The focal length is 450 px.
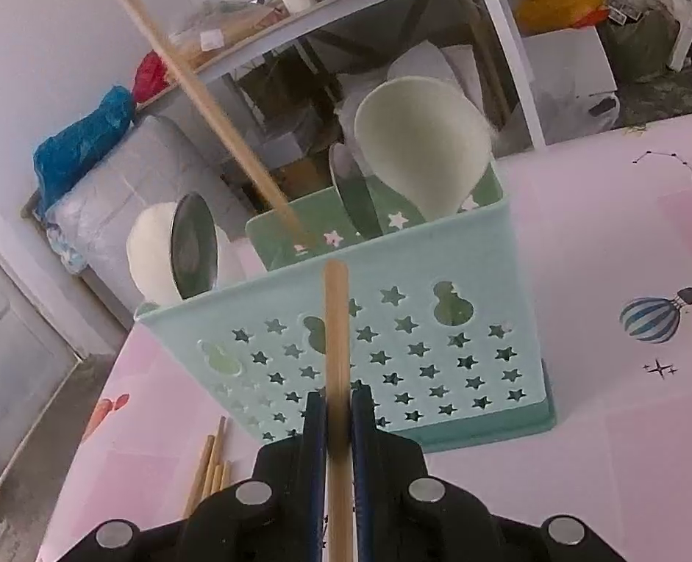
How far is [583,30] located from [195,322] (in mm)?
1804

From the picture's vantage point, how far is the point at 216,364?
224mm

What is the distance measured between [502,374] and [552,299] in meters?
0.118

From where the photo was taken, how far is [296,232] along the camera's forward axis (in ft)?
0.735

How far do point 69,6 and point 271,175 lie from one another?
140.6 cm

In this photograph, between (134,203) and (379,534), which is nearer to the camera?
(379,534)

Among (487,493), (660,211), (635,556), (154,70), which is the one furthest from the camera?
(154,70)

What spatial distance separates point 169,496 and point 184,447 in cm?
4.7

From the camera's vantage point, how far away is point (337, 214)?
221 mm

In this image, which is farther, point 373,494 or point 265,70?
point 265,70

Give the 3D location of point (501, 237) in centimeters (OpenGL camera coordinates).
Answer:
(5.6, 1.6, -15.6)

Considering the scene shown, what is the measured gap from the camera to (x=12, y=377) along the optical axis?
4.879ft

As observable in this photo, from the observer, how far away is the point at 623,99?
1.442 m

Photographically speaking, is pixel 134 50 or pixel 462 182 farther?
pixel 134 50

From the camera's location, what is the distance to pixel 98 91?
1691 mm

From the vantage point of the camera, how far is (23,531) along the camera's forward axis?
1.069 metres

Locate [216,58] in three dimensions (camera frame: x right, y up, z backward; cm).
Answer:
(-32.6, 57.1, -102.3)

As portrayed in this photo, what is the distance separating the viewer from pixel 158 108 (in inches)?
45.97

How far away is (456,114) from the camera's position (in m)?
0.164

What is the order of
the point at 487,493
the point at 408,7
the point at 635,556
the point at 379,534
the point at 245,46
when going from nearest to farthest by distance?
the point at 379,534, the point at 635,556, the point at 487,493, the point at 245,46, the point at 408,7

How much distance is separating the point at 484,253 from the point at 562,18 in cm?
190.8

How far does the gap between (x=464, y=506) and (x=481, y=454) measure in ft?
0.599

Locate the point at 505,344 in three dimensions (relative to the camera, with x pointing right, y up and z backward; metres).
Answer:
(0.071, -0.028, -0.191)
